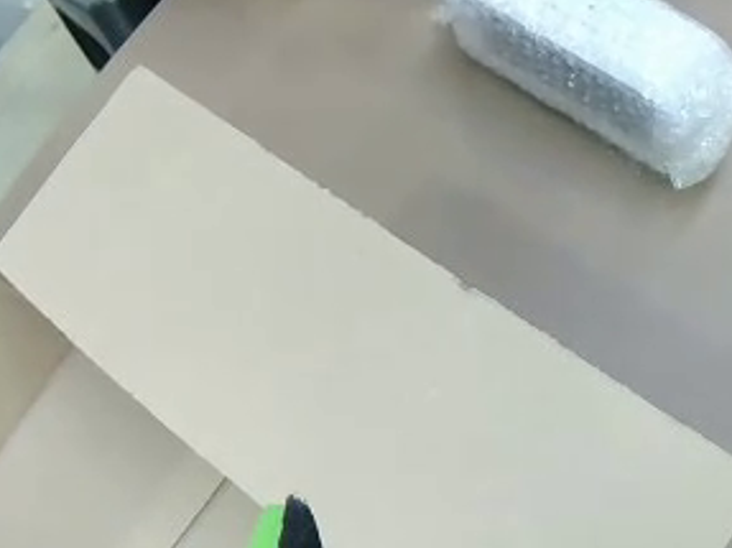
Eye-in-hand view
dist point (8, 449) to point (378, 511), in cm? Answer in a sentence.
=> The Euclidean distance from point (8, 449) to point (378, 511) measures 27.2 cm.
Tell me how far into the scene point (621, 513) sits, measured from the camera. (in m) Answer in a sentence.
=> Point (621, 513) sits 0.325 m from the camera.
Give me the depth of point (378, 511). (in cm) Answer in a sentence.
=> Looking through the camera, point (378, 511) is about 34.8 cm away.
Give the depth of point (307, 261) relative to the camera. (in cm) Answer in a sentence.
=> Seen from the camera, point (307, 261) lies at a depth of 38.4 cm.
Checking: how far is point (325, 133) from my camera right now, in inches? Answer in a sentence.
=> From the lens, point (325, 133) is about 20.7 in away.
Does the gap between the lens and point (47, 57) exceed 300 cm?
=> No.
